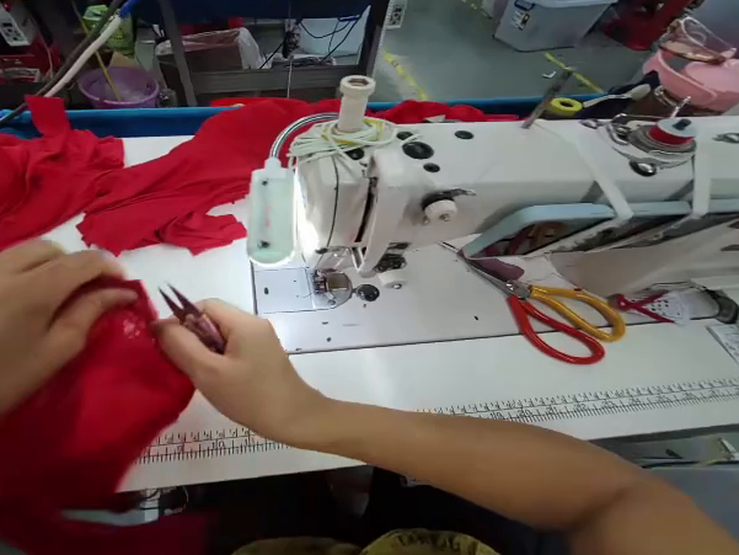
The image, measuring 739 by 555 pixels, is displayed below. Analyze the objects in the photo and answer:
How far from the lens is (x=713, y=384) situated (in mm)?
430

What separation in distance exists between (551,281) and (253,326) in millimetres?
356

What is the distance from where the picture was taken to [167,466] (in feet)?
0.91

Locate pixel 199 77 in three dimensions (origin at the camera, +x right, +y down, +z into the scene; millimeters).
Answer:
(-684, -1076, 1428)

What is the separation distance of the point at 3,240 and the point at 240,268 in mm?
259

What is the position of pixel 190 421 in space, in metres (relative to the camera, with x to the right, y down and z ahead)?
(-0.147, 0.157, 0.302)

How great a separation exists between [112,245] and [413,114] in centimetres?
41.0

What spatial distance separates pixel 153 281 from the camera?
367mm

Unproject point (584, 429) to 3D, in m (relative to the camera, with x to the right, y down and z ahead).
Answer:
(0.171, 0.166, 0.364)

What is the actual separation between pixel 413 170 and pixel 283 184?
7.5cm

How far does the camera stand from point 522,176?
230mm

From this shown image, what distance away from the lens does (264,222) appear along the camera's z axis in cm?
21.2

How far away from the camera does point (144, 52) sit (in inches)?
75.19

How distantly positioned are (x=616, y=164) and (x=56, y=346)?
328 mm

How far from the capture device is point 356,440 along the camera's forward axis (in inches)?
8.89

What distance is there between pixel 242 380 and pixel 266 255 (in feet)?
0.30

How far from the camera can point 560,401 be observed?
0.38 m

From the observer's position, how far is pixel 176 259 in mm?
385
